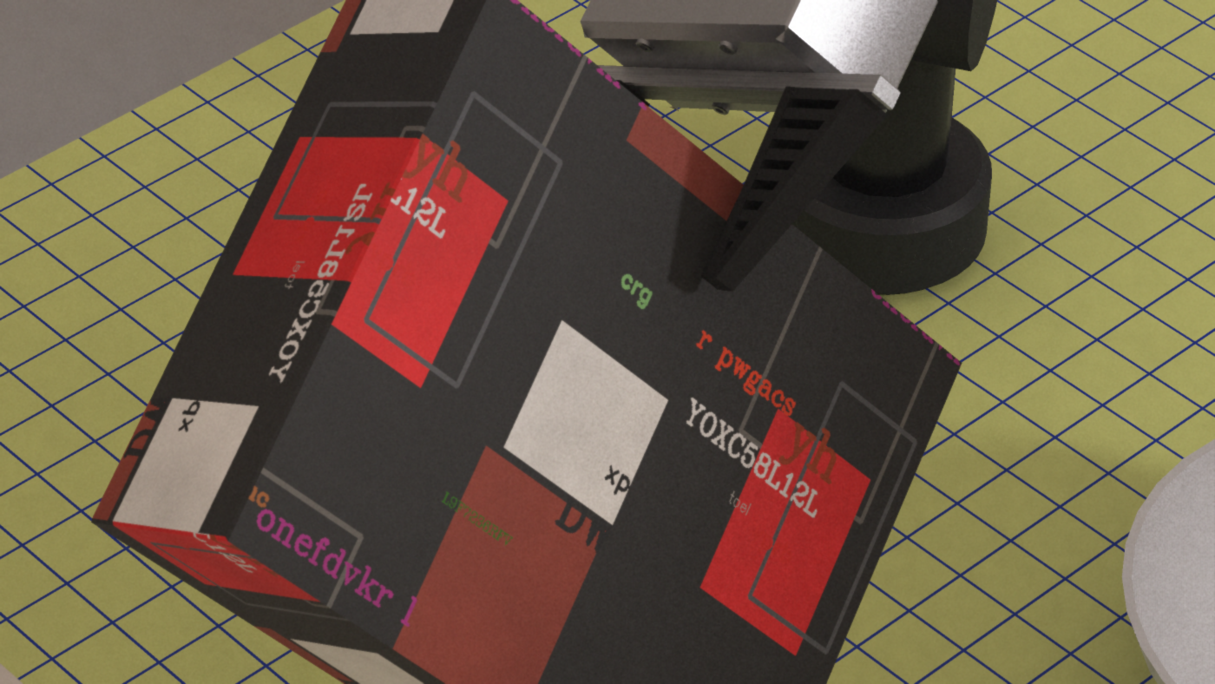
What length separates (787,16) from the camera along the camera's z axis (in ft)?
3.38

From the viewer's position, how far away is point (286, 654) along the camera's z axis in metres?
1.28

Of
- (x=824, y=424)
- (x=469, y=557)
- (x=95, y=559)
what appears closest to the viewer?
(x=469, y=557)

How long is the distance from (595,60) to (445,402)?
1.826ft

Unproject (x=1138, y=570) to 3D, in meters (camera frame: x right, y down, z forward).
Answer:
(0.166, 0.071, 1.244)

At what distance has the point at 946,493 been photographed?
134.3 centimetres

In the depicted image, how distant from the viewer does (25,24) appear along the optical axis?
2.63m

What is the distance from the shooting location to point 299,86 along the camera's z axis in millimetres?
1509

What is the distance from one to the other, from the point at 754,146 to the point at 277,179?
1.636 ft

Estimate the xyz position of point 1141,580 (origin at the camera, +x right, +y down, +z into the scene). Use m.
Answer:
(0.167, 0.075, 1.246)

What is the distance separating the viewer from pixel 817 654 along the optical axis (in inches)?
42.06

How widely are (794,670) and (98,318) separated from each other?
0.42m

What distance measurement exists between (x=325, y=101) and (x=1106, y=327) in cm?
47.3

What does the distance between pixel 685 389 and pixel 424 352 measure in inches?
3.41

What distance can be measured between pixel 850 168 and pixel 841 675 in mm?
210

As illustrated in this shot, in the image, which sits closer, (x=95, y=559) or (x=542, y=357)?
(x=542, y=357)

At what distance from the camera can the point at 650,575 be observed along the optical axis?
1.03m

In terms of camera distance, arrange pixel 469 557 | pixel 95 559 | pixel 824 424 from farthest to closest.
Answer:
pixel 95 559 → pixel 824 424 → pixel 469 557

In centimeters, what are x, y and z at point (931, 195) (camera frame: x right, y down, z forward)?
(11.5, -5.2, 140.7)

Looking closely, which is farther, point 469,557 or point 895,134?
point 895,134

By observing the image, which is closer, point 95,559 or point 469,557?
point 469,557

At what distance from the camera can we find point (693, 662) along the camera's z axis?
40.91 inches

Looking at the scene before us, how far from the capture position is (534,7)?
5.080 ft
